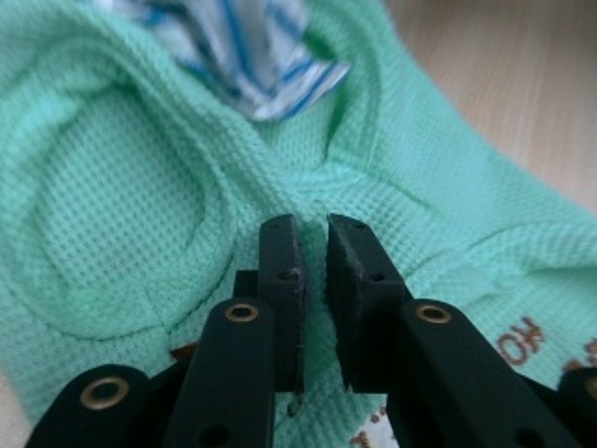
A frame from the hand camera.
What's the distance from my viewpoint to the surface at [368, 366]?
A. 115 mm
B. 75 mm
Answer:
B
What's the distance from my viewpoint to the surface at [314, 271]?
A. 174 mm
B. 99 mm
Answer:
B
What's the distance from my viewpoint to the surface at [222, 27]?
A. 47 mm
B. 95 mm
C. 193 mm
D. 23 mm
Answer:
B
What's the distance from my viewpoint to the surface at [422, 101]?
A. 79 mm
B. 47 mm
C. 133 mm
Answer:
C
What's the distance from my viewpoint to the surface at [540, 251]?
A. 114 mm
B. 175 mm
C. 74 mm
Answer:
A
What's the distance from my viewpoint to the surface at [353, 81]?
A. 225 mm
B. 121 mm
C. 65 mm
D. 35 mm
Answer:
B
